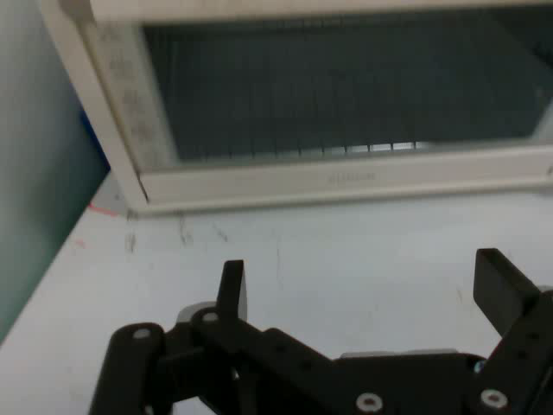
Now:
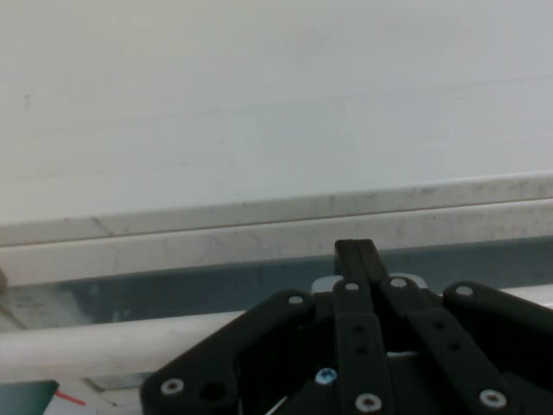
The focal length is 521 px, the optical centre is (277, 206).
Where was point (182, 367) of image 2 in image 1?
on the gripper
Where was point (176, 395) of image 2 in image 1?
on the gripper
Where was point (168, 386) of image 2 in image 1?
on the gripper
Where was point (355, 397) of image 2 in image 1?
on the gripper
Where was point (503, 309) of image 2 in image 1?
out of view
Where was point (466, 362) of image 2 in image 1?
on the gripper
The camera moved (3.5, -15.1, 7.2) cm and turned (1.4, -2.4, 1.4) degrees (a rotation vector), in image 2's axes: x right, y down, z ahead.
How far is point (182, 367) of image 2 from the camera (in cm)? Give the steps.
In image 1: it moves with the camera, so can't triangulate
Estimated depth: about 11.4 cm
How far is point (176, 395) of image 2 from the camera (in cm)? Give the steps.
In image 1: it moves with the camera, so can't triangulate
Estimated depth: about 10.4 cm
